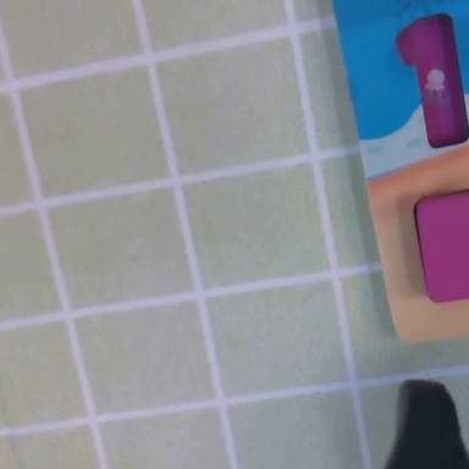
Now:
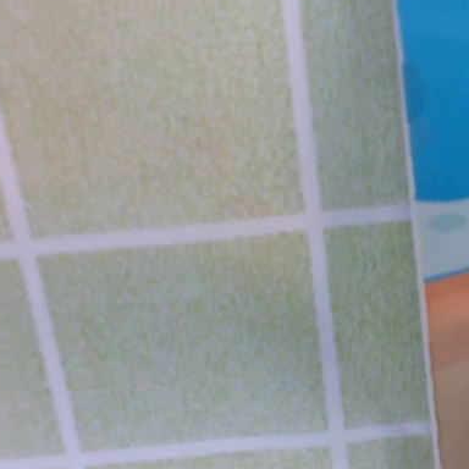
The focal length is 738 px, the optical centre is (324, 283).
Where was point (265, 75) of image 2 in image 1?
[287, 87]
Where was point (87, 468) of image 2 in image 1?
[205, 298]
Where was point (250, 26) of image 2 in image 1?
[279, 65]
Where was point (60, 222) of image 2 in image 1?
[192, 166]
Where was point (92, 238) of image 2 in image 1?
[207, 174]
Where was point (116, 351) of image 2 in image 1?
[220, 232]
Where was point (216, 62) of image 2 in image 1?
[264, 83]
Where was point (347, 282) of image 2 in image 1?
[333, 188]
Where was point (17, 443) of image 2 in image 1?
[171, 287]
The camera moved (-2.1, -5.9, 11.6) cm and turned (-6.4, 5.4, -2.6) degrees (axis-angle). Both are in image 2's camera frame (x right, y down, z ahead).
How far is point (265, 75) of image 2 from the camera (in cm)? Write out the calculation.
Match in image 1: (287, 87)
Lens distortion: small
With the camera's turn undone = (287, 87) rotated by (6.4, -5.4, 2.6) degrees = (225, -10)
Disparity in y = -10 − 75 = -85 px
Pixels from centre = -10 − 283 = -293 px
Depth = (focal length × move down − pixels from centre × move ahead) ÷ disparity = (738 × (-5.9) − (-293) × 11.6) ÷ (-85) = (-4354.2 − (-3398.8)) ÷ (-85) = -955.4 ÷ (-85) = 11.2 cm
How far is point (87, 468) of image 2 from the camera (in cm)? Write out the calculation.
Match in image 1: (205, 298)
Lens distortion: small
With the camera's turn undone = (205, 298) rotated by (6.4, -5.4, 2.6) degrees = (133, 208)
Disparity in y = 208 − 468 = -260 px
Pixels from centre = 208 − 283 = -75 px
Depth = (focal length × move down − pixels from centre × move ahead) ÷ disparity = (738 × (-5.9) − (-75) × 11.6) ÷ (-260) = (-4354.2 − (-870)) ÷ (-260) = -3484.2 ÷ (-260) = 13.4 cm
